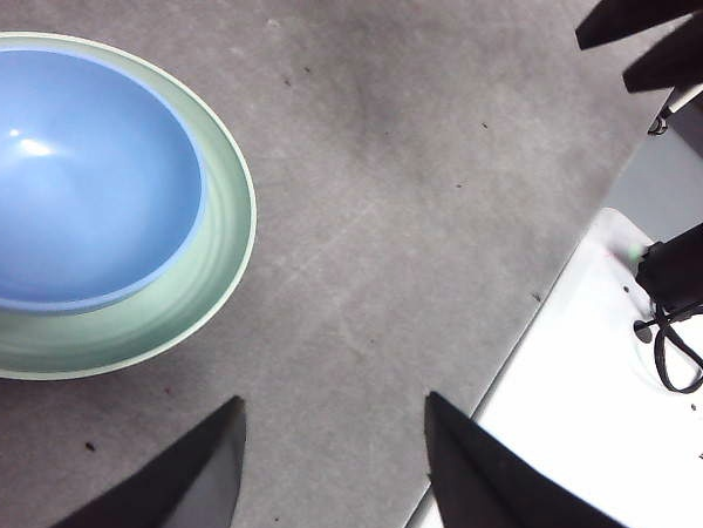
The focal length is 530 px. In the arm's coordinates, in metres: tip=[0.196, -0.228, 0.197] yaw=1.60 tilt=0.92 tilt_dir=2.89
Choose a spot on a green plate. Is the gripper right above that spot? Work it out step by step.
Green plate: at (1, 343)
Where the gripper would land: (221, 503)
Gap right in the picture ≈ -0.105 m
Gap up in the picture ≈ 0.056 m
Picture right, in the arm's axes = (cos(yaw), sin(yaw)) = (cos(1.60), sin(1.60)) = (-0.029, 1.000)
Picture up, in the arm's axes = (-sin(yaw), cos(yaw)) = (-1.000, -0.029)
Move = gap right × picture right + gap up × picture up = -0.105 × (-0.029, 1.000) + 0.056 × (-1.000, -0.029) = (-0.053, -0.107) m
Target = tip + move = (0.196, -0.228) + (-0.053, -0.107) = (0.143, -0.335) m
Length of the move = √((-0.053)² + (-0.107)²) = 0.119 m
Lined up (within 0.02 m)? 0.119 ≥ 0.02, so no
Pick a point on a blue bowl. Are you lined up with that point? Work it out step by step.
Blue bowl: at (79, 175)
Where the gripper would land: (221, 503)
Gap right in the picture ≈ -0.096 m
Gap up in the picture ≈ 0.155 m
Picture right, in the arm's axes = (cos(yaw), sin(yaw)) = (cos(1.60), sin(1.60)) = (-0.029, 1.000)
Picture up, in the arm's axes = (-sin(yaw), cos(yaw)) = (-1.000, -0.029)
Move = gap right × picture right + gap up × picture up = -0.096 × (-0.029, 1.000) + 0.155 × (-1.000, -0.029) = (-0.152, -0.100) m
Target = tip + move = (0.196, -0.228) + (-0.152, -0.100) = (0.044, -0.328) m
Length of the move = √((-0.152)² + (-0.100)²) = 0.182 m
Lined up (within 0.02 m)? 0.182 ≥ 0.02, so no
